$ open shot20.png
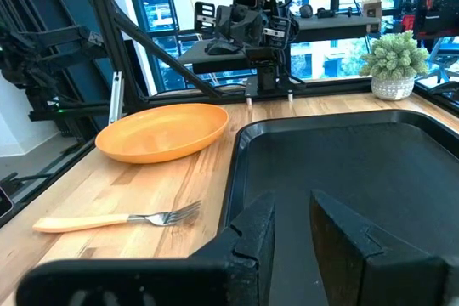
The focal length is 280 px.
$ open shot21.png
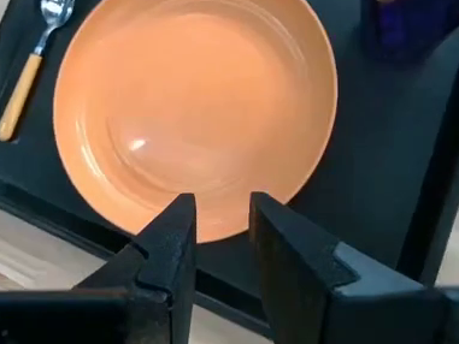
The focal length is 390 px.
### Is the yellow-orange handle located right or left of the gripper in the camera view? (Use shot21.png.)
left

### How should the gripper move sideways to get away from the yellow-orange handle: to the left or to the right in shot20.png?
right

